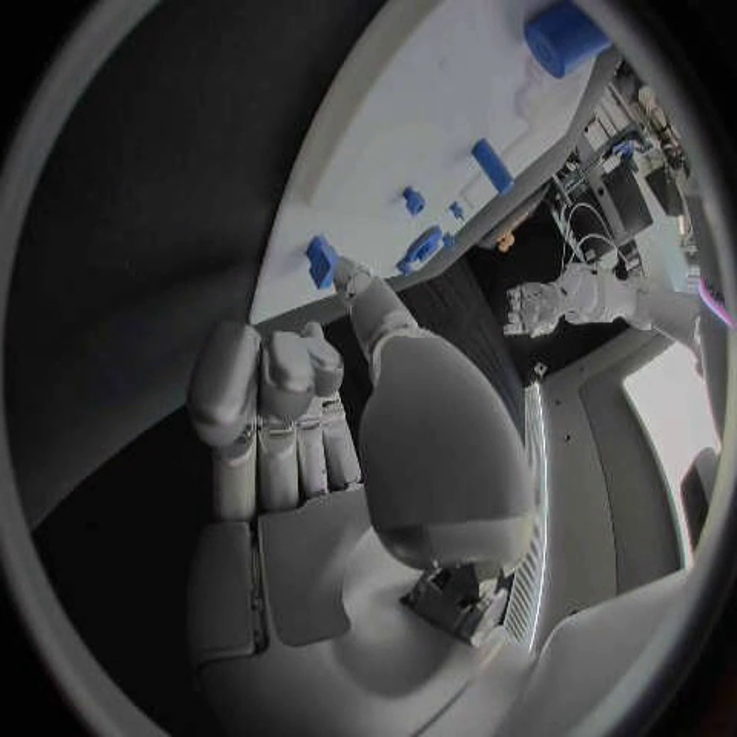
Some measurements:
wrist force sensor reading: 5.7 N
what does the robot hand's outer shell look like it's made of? smooth grey plastic, it seems
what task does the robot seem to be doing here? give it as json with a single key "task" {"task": "handling small blue parts on a white table"}
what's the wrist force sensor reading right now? the wrist force sensor reads 5.7 N.
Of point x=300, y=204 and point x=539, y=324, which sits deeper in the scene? Point x=539, y=324
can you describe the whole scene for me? a grey robot hand fills much of a round, fisheye-style view, with several blue parts on a white tabletop beyond its fingers. another robotic hand is off to the right, near some cables and cluttered equipment. the left side of the view is mostly dark.
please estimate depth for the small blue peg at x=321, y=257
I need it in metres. 0.128 m
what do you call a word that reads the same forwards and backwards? a palindrome
